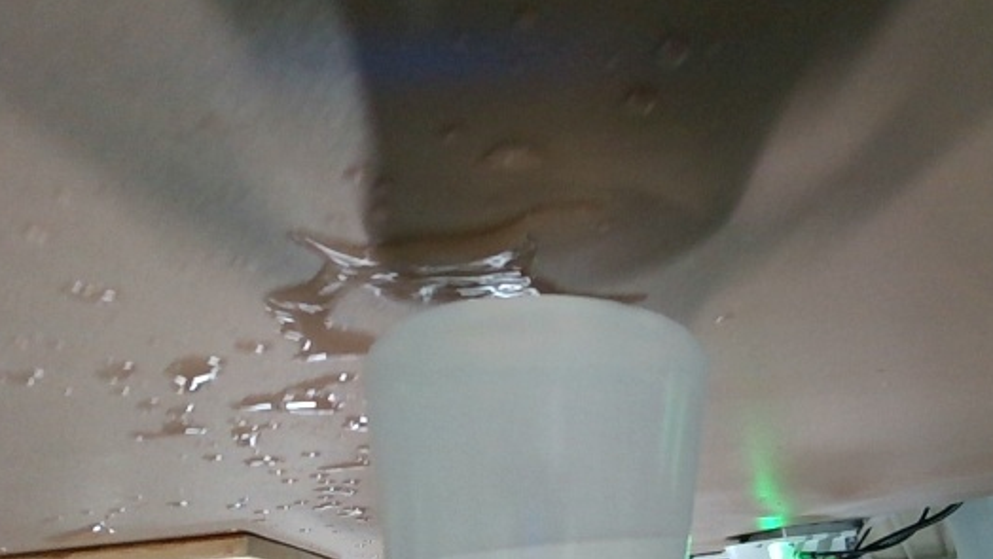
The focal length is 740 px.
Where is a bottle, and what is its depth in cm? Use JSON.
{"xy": [533, 533], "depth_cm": 11.7}
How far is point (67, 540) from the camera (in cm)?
44.8
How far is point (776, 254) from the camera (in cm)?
16.8
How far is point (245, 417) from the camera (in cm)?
24.7
